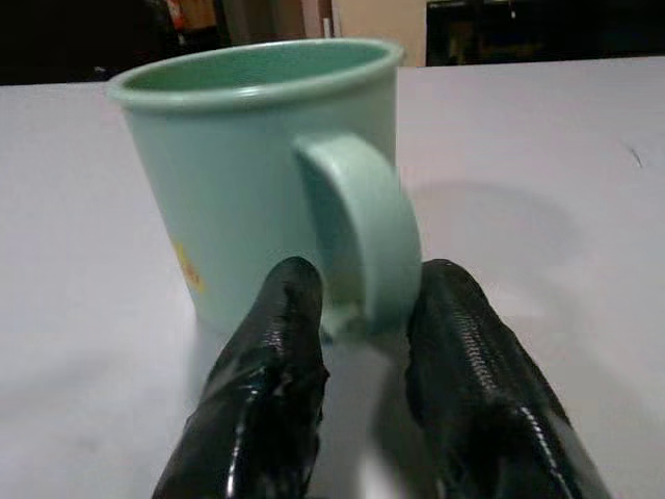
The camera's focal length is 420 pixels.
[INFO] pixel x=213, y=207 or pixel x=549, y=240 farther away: pixel x=549, y=240
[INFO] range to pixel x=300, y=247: 11.6 cm
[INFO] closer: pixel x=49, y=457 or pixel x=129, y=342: pixel x=49, y=457
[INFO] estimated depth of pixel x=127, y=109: 11.1 cm
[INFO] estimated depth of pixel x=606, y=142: 27.2 cm
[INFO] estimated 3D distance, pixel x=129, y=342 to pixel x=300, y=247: 8.3 cm
